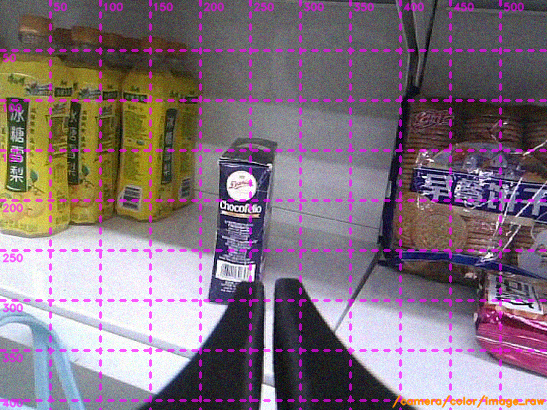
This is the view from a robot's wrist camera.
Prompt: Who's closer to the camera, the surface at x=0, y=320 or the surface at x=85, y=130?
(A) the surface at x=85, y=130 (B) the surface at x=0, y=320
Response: (B)

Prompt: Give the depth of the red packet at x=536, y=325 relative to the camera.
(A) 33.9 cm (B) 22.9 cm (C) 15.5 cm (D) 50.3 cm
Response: (A)

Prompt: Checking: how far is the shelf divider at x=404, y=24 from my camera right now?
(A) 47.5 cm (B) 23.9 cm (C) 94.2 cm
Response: (A)

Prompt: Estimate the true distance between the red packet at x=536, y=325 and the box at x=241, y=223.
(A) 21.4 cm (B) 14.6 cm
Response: (A)

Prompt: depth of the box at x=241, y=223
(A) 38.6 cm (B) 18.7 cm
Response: (A)

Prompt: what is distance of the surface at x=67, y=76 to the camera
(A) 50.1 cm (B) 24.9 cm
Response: (A)

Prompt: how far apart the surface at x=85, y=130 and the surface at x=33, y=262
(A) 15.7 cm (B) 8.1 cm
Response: (A)

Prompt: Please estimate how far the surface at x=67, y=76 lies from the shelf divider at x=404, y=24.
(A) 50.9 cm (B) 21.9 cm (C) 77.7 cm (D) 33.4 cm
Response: (D)

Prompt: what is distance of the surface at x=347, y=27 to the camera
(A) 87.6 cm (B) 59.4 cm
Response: (B)

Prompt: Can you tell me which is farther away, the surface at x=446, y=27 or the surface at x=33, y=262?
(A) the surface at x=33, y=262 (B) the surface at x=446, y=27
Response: (B)

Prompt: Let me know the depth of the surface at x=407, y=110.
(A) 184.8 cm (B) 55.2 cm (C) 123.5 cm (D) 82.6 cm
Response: (B)

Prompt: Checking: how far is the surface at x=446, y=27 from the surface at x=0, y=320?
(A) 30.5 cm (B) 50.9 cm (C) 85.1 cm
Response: (B)

